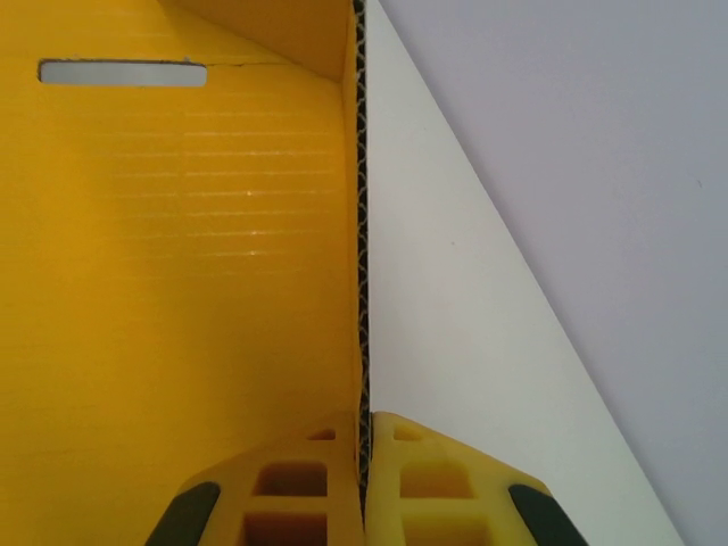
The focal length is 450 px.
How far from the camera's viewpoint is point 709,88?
1.124 feet

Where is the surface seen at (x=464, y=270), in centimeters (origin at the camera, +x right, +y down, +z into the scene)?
(9.2, -0.2, 41.9)

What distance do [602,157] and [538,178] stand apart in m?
0.06

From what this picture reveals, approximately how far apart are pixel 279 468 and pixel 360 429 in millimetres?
15

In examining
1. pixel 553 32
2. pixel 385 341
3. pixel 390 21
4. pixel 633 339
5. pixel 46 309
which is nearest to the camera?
pixel 46 309

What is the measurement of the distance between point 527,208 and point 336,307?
1.365ft

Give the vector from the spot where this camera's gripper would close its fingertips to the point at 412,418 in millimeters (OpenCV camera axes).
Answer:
(31, 67, 219)

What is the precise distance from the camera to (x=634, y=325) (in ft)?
1.46

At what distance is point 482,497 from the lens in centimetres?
6.1

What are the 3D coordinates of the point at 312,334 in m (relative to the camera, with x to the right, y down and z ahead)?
(-0.014, 0.016, 0.115)

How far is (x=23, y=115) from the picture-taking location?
11.6 cm

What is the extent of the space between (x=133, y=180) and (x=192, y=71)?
34mm

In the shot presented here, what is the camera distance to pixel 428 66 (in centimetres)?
50.1

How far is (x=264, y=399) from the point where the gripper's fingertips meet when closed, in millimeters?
35

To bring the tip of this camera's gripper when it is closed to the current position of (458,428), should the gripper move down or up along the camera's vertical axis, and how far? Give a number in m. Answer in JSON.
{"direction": "down", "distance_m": 0.083}

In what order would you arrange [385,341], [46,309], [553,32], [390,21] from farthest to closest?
[390,21], [553,32], [385,341], [46,309]

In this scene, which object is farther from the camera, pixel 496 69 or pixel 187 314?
pixel 496 69

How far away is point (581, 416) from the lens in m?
0.45

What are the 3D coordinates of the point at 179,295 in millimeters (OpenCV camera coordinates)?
(-49, 6, 117)

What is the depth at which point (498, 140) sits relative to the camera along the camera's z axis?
475 millimetres

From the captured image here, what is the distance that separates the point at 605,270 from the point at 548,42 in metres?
0.23

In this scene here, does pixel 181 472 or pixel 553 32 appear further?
pixel 553 32

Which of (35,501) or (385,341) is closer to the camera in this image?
(35,501)

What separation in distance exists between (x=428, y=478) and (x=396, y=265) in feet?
0.96

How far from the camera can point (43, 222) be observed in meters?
0.12

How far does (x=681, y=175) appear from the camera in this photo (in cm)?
37.4

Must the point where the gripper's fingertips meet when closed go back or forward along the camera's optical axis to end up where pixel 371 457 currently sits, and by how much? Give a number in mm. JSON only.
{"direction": "back", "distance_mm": 22}
